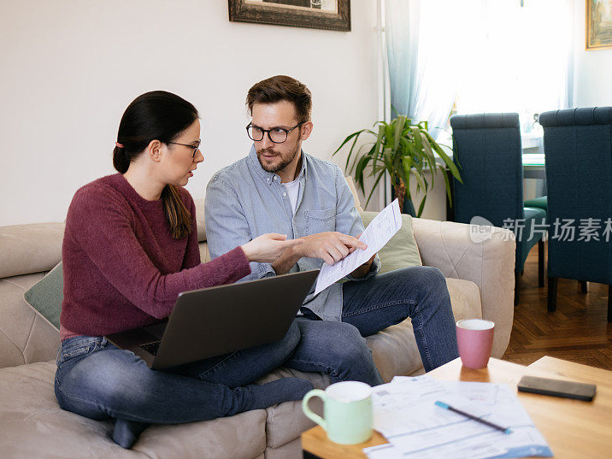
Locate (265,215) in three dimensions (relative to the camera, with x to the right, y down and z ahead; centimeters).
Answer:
(-12, -4, 179)

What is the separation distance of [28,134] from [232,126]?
0.86 m

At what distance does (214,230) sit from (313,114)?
1.49 m

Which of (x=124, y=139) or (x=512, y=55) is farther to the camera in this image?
(x=512, y=55)

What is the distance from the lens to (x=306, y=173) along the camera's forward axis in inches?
74.7

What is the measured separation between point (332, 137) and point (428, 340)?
1.69 m

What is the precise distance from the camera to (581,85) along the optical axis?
560 cm

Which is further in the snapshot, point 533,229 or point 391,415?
point 533,229

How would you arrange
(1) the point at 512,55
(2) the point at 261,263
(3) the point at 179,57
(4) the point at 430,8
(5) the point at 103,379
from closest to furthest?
(5) the point at 103,379, (2) the point at 261,263, (3) the point at 179,57, (4) the point at 430,8, (1) the point at 512,55

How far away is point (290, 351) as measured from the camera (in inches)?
60.9

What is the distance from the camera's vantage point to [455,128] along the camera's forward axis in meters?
3.26

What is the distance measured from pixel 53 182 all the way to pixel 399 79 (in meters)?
2.00

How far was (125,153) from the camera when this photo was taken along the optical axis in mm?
1495

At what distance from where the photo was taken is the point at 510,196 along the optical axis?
3124 millimetres

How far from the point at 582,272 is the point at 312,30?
1750mm

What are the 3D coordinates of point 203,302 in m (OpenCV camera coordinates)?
(-0.19, 0.14, 1.16)

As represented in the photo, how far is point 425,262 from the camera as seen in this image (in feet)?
8.02

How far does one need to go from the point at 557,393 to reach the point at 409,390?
0.91 ft

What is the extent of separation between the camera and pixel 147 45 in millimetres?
2381

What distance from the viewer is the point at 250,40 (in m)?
2.73

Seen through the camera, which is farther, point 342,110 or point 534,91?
point 534,91

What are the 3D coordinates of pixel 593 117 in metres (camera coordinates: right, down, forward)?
(1.27, -0.50, 2.72)

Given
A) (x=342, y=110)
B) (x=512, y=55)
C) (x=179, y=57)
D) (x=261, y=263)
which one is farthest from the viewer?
(x=512, y=55)
